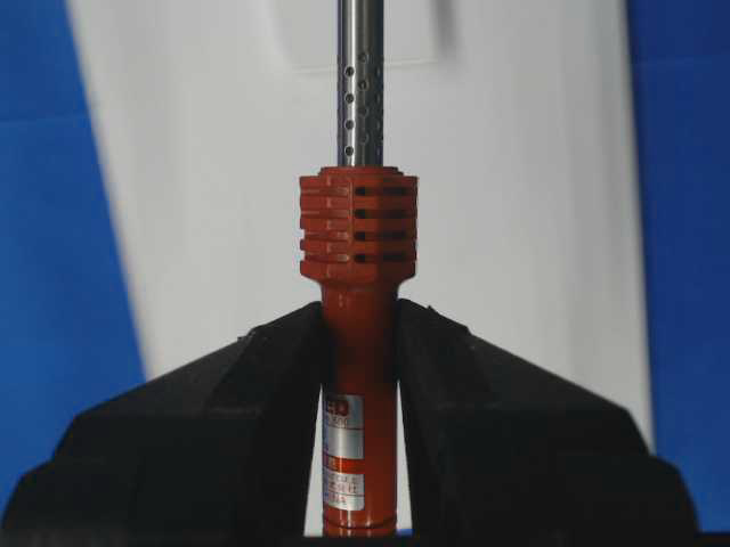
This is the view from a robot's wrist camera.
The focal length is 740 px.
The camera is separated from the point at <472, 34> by 30.0 cm.
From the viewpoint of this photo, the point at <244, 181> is 30.9 cm away.
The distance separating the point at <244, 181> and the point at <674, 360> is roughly 20.9 cm.
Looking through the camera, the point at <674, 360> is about 33.7 cm away.
